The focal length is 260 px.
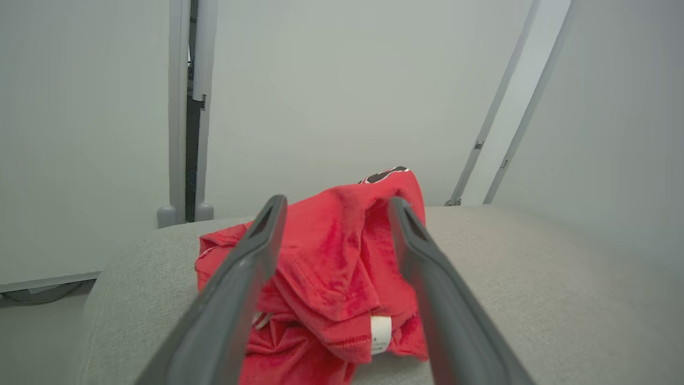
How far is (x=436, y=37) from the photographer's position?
2.561 ft

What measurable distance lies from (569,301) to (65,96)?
888 mm

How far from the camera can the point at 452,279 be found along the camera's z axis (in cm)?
7.1

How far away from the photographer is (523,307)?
34.1 cm

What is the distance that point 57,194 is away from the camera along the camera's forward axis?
0.485 m

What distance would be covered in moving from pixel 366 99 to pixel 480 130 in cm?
65.0

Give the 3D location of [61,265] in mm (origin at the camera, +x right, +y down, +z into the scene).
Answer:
(-601, 161, 539)

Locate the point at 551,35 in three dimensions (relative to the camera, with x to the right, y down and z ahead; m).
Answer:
(0.780, -0.573, 0.912)

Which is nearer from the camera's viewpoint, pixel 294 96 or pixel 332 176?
pixel 294 96

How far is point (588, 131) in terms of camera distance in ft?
2.682

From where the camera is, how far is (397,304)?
7.77 inches

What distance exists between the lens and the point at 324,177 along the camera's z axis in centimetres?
80.6

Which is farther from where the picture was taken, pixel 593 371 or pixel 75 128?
pixel 75 128

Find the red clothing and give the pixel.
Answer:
(326, 267)

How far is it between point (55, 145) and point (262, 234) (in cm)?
62.4

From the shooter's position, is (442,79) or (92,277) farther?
(442,79)

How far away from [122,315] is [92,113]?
1.386 ft

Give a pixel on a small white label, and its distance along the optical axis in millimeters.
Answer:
(381,334), 181 millimeters

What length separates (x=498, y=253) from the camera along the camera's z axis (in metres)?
0.465
